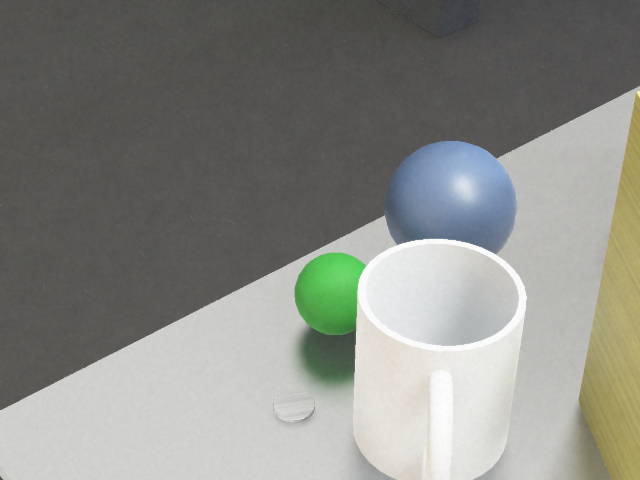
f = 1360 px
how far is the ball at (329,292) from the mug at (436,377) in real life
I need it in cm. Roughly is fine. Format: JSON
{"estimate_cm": 11}

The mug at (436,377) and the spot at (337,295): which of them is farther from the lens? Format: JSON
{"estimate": "spot at (337,295)"}

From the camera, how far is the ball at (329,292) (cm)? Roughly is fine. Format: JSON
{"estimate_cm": 63}

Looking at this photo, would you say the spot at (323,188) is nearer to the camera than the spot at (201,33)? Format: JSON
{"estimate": true}

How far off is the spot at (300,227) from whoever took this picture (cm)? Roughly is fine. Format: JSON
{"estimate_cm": 204}

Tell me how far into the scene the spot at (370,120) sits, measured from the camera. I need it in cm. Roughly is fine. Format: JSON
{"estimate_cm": 226}

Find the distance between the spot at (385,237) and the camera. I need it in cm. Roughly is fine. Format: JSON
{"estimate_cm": 72}

